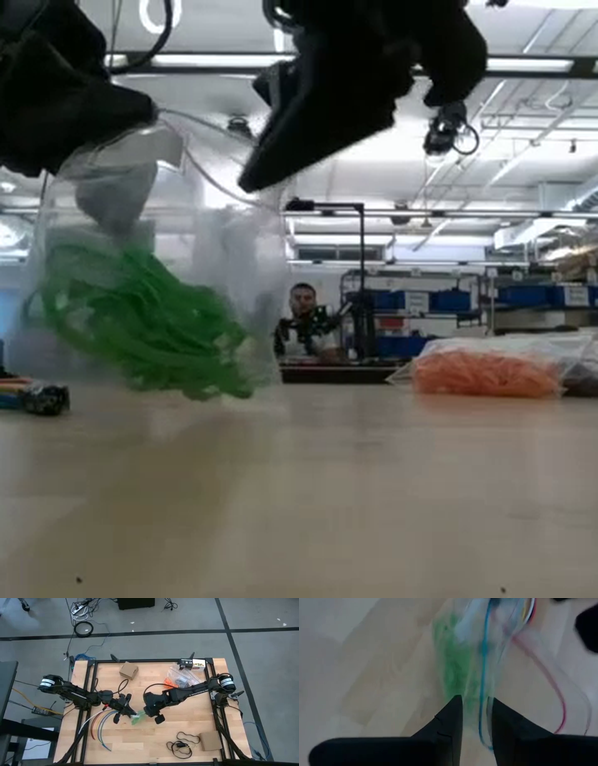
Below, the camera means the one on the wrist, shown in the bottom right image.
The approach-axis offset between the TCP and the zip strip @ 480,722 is 9.7 centimeters.
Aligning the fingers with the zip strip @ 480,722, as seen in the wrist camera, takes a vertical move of 8.7 centimeters down.
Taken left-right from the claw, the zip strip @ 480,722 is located 2.1 centimeters to the right.
